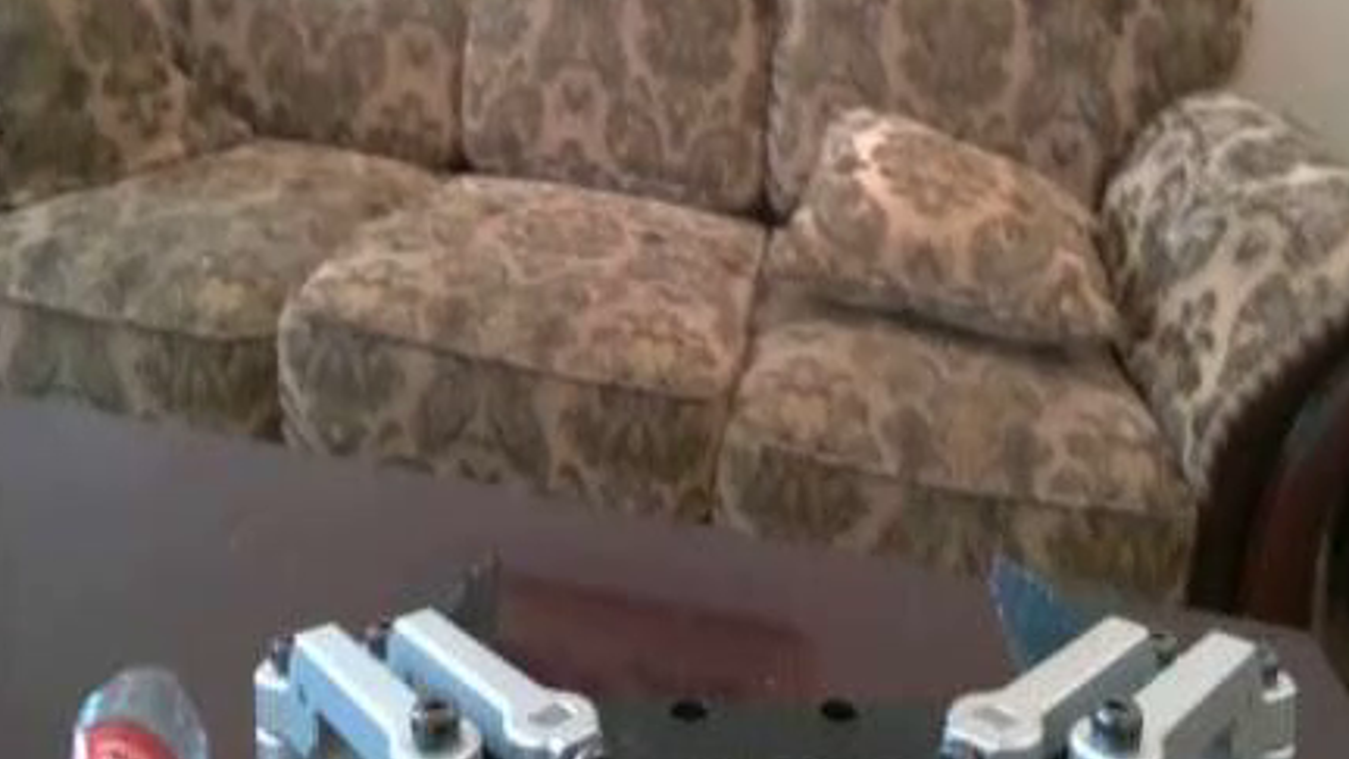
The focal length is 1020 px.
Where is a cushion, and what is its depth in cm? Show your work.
Location: (541, 335)
Opposite edges: (303, 288), (735, 374)
Size in the image = √((735 − 303)² + (374 − 288)²) = 440 px
True size ≈ 54.6 cm
Distance from the camera = focal length × true size ÷ size in the image = 1020 × 54.6 ÷ 440 = 126.6 cm
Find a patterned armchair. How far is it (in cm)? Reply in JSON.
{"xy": [535, 32], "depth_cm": 176.8}
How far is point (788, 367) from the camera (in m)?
1.241
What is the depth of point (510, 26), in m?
1.779
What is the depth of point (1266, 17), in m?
1.881
